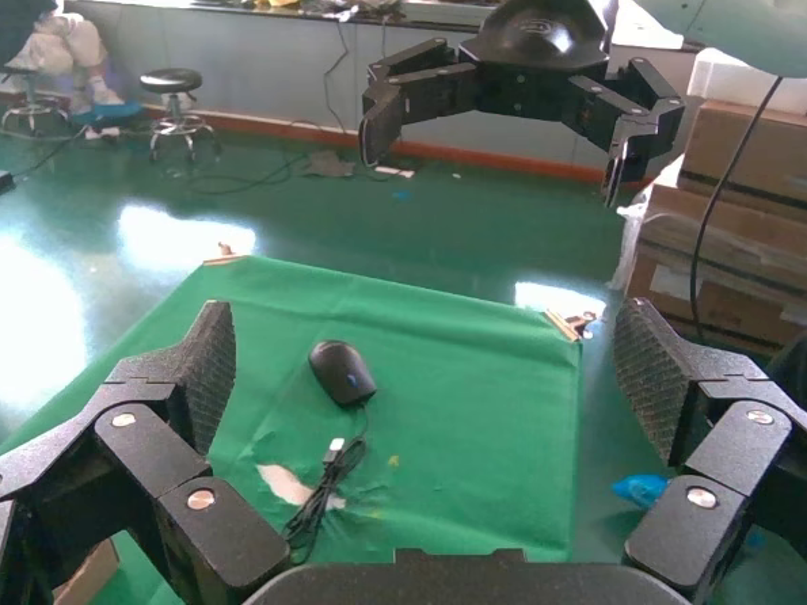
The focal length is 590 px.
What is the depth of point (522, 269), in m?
2.356
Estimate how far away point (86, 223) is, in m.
2.481
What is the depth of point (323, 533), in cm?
55.5
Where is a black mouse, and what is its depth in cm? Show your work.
Location: (342, 371)
Opposite edges: (325, 340), (358, 406)
Apparent span = sqrt((358 - 325)^2 + (406 - 340)^2) = 74 px
Physical span ≈ 9.2 cm
Depth = focal length * physical span / apparent span = 590 * 9.2 / 74 = 73.4 cm
